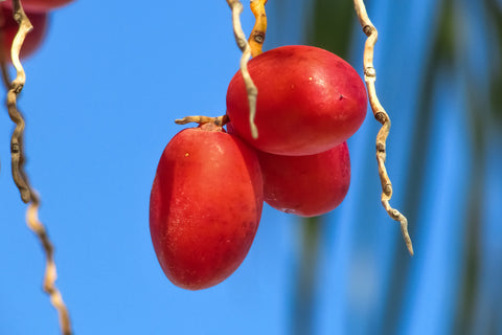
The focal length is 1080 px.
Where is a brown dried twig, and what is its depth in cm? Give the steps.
Location: (203, 120)
Endpoints: (175, 120), (228, 119)
Apparent size = √((228 − 175)² + (120 − 119)²) = 53 px
Real size ≈ 1.3 cm
Distance from the camera = focal length × real size ÷ apparent size = 1080 × 1.3 ÷ 53 = 26.5 cm
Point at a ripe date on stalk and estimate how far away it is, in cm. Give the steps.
Location: (204, 205)
Endpoints: (194, 289), (214, 126)
Apparent size = √((214 − 194)² + (289 − 126)²) = 164 px
Real size ≈ 3.6 cm
Distance from the camera = focal length × real size ÷ apparent size = 1080 × 3.6 ÷ 164 = 23.7 cm
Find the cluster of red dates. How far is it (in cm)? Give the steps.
Location: (256, 168)
Endpoints: (160, 264), (348, 65)
Apparent size = √((348 − 160)² + (264 − 65)²) = 274 px
Real size ≈ 6.1 cm
Distance from the camera = focal length × real size ÷ apparent size = 1080 × 6.1 ÷ 274 = 24.0 cm
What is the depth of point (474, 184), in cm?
24.0
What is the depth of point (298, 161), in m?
0.262
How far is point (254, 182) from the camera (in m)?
0.241
